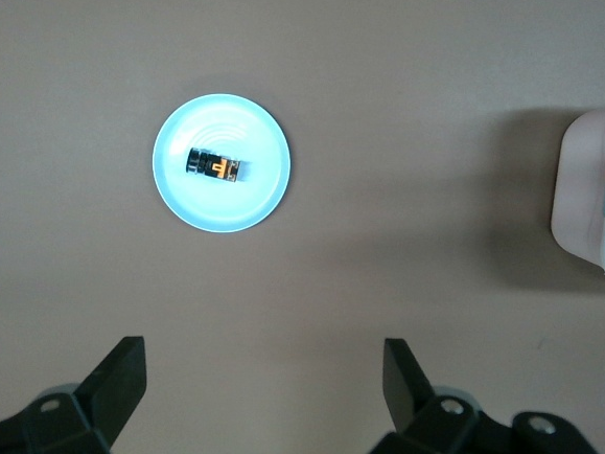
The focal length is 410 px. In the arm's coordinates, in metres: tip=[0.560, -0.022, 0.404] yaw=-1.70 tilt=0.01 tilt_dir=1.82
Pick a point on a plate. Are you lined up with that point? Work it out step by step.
Plate: pixel (231, 127)
Where the gripper would land: (284, 225)
Offset right in the image ≈ -0.068 m
Offset up in the image ≈ 0.137 m
Image right, in the arm's axes = (cos(yaw), sin(yaw)) = (cos(-1.70), sin(-1.70)) = (-0.129, -0.992)
Image up, in the arm's axes = (-sin(yaw), cos(yaw)) = (0.992, -0.129)
Move = offset right × image right + offset up × image up = -0.068 × (-0.129, -0.992) + 0.137 × (0.992, -0.129) = (0.145, 0.050) m
Target = tip + move = (0.560, -0.022) + (0.145, 0.050) = (0.705, 0.028) m
Distance to move = √(0.145² + 0.050²) = 0.153 m
Lined up (within 0.02 m)? 0.153 ≥ 0.02, so no
